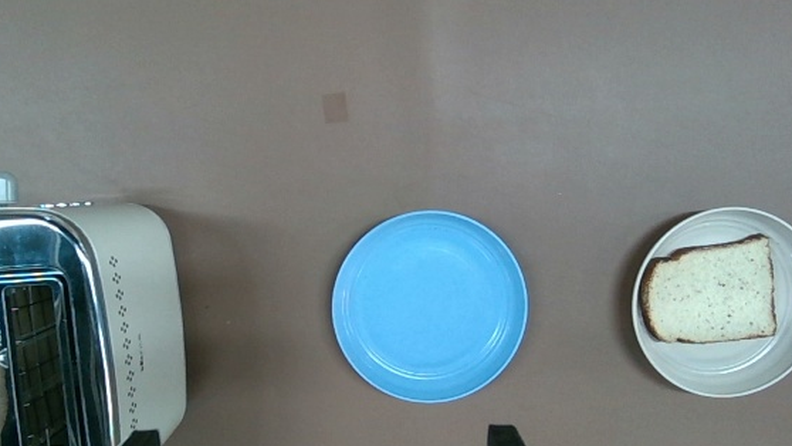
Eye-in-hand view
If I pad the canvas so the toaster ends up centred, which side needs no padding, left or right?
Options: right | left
right
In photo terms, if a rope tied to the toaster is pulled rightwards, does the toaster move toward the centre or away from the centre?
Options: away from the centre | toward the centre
toward the centre
